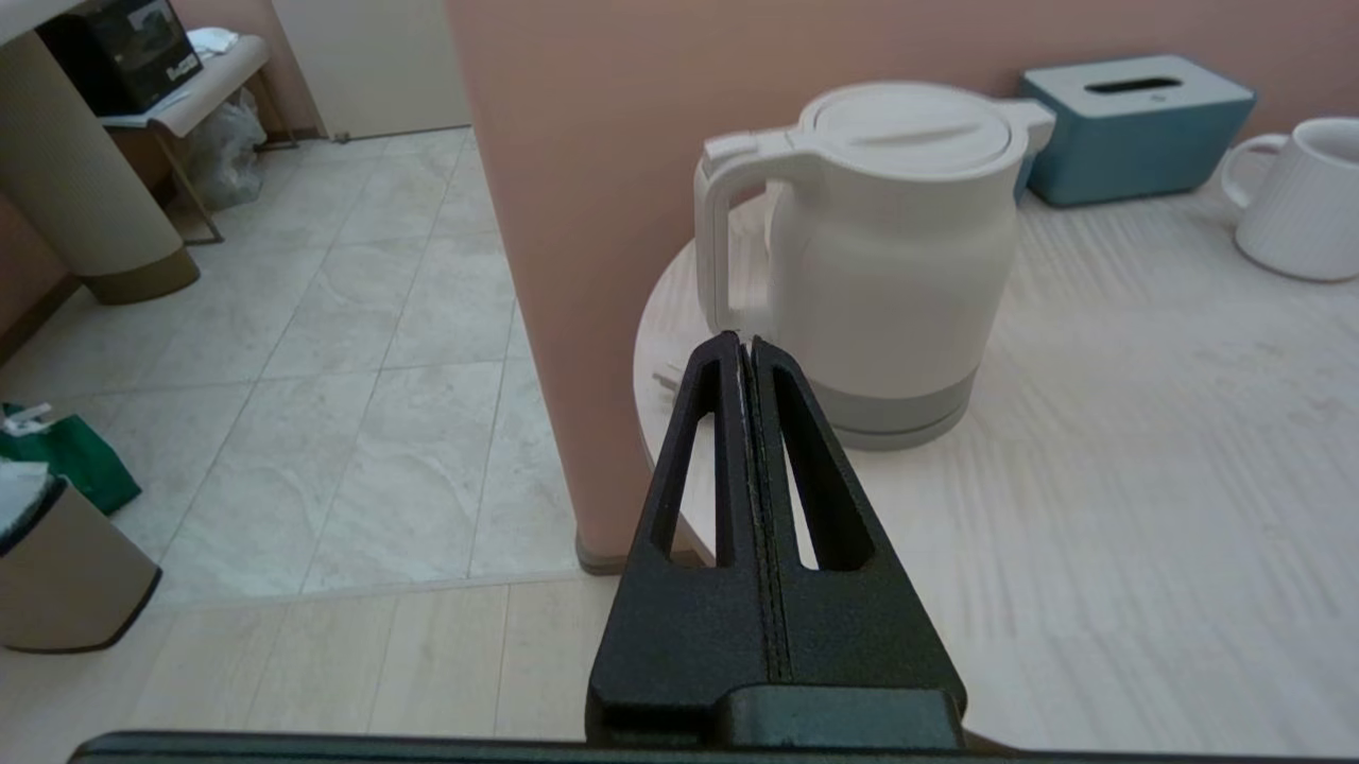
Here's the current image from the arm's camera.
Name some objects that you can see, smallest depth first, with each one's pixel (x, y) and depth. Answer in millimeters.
white electric kettle: [892, 238], 351 mm
white mug: [1303, 222], 535 mm
blue tissue box: [1144, 126], 598 mm
beige trash bin: [71, 582], 1103 mm
green bag: [71, 450], 1316 mm
black box: [122, 56], 1741 mm
small side table: [175, 116], 1839 mm
clear plastic bag: [219, 158], 2128 mm

